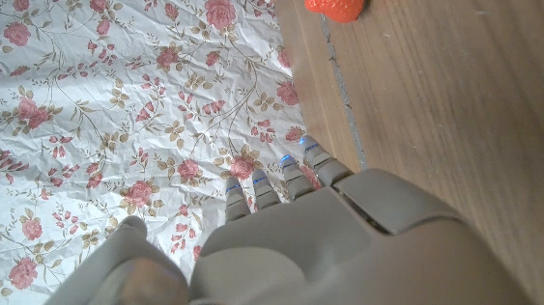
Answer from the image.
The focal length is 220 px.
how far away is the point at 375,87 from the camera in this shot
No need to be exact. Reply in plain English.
Roughly 20 centimetres from the viewpoint.
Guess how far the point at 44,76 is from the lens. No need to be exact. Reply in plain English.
I'd say 54 centimetres.
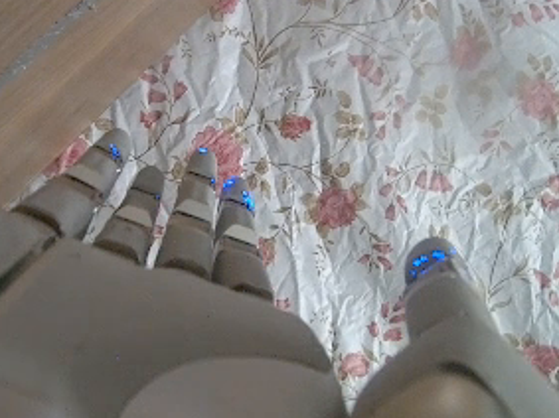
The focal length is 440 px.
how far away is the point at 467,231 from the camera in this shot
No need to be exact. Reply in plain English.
Roughly 67 centimetres from the viewpoint.
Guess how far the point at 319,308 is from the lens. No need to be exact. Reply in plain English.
I'd say 62 centimetres.
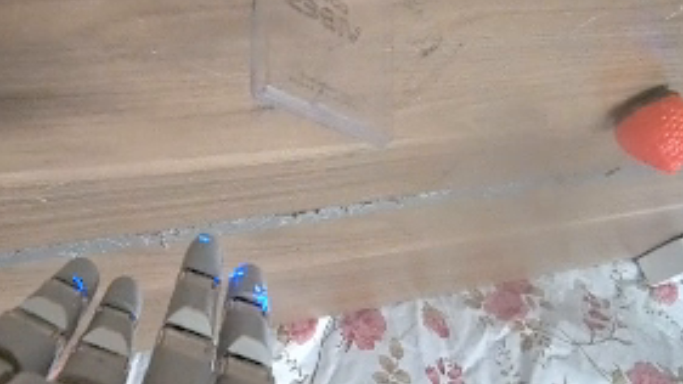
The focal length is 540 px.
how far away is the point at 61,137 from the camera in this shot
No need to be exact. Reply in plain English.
Roughly 25 centimetres from the viewpoint.
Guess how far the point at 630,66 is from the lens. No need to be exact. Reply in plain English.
I'd say 40 centimetres.
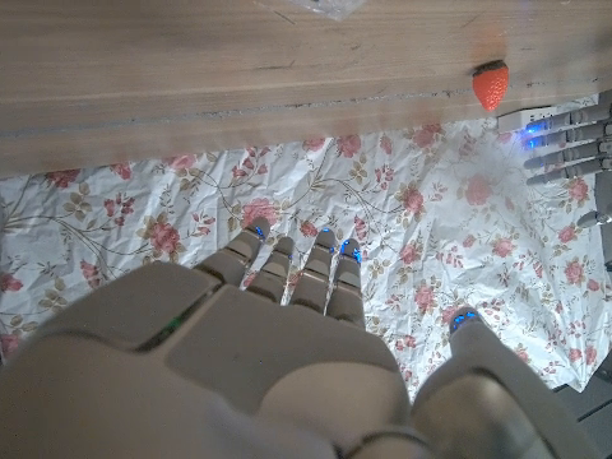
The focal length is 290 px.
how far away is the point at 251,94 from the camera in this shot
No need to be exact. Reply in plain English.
Roughly 33 centimetres from the viewpoint.
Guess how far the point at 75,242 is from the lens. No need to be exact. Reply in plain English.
I'd say 60 centimetres.
